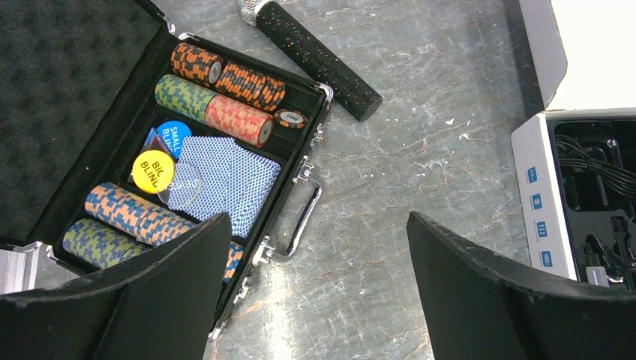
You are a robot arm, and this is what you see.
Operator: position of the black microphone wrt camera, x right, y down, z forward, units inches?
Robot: (-2.9, -8.0, 15.4)
